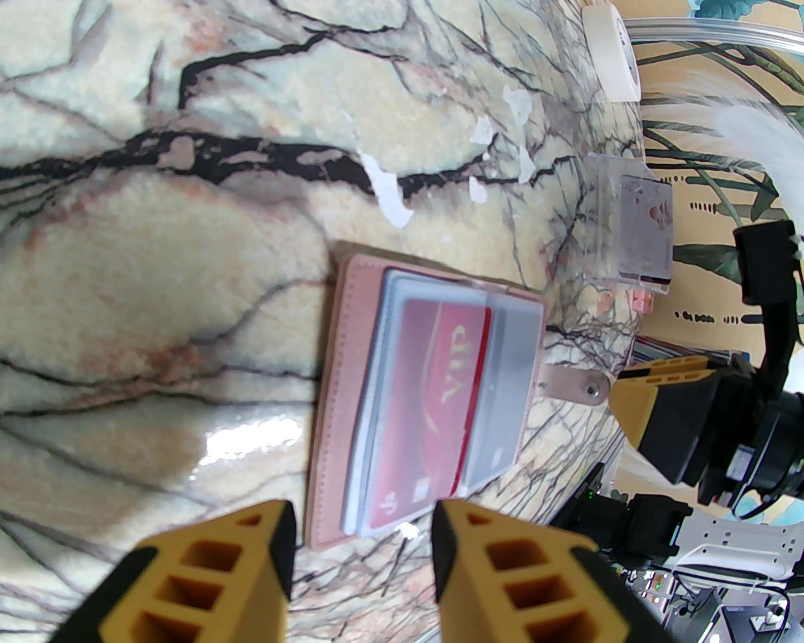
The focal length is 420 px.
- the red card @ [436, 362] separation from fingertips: 6.9 cm.
